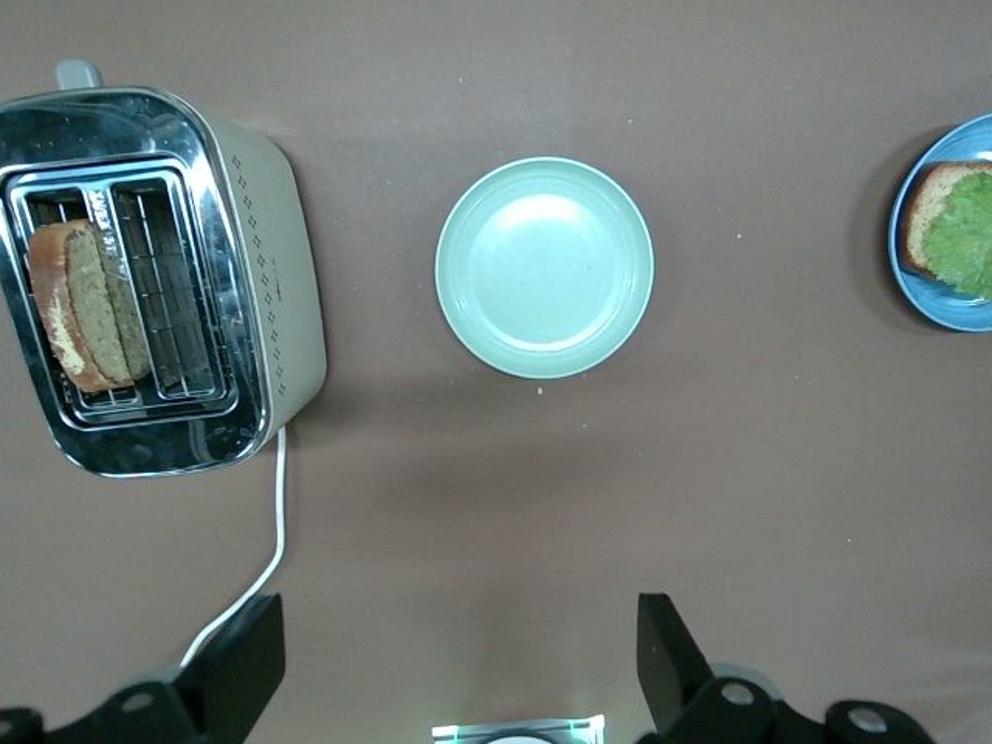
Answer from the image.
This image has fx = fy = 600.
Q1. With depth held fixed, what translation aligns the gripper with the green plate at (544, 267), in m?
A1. right 0.051 m, up 0.131 m

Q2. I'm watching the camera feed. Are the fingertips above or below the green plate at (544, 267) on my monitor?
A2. below

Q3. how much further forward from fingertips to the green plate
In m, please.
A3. about 0.411 m

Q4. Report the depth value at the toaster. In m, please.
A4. about 0.402 m

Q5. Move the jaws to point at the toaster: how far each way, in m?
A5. left 0.224 m, up 0.107 m

